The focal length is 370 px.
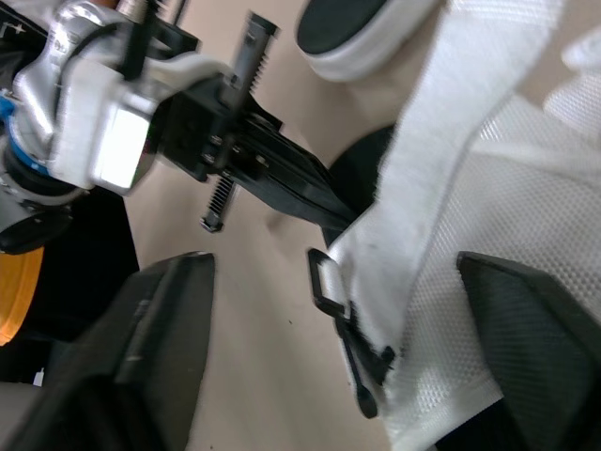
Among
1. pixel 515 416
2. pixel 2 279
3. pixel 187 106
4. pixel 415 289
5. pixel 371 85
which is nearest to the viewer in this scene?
pixel 515 416

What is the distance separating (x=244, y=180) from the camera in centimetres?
18.2

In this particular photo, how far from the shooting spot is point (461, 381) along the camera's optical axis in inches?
3.69

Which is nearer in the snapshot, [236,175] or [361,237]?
[361,237]

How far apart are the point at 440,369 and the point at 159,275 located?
0.251ft

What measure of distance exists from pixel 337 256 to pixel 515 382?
3.33 inches

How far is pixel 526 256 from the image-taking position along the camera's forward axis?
0.096 metres

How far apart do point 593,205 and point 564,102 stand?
38 mm

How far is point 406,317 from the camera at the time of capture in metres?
0.111

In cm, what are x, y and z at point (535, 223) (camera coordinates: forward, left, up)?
(9.9, -6.4, 0.1)

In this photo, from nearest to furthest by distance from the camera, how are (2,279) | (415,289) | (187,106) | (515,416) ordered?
(515,416) → (415,289) → (187,106) → (2,279)

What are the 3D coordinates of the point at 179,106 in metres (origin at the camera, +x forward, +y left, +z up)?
(0.165, 0.055, 0.055)

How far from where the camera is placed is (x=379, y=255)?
0.420ft

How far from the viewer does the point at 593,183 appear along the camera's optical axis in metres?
0.094

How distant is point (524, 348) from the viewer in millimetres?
72

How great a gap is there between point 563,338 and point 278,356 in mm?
164

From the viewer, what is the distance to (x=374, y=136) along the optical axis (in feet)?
0.600

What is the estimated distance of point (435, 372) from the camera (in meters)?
0.099

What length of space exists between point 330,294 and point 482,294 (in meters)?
0.052

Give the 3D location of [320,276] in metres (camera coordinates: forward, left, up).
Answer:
(0.132, -0.007, -0.018)

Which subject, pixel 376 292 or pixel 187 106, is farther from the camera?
pixel 187 106

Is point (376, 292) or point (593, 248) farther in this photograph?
point (376, 292)

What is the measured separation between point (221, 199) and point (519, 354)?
0.165 meters
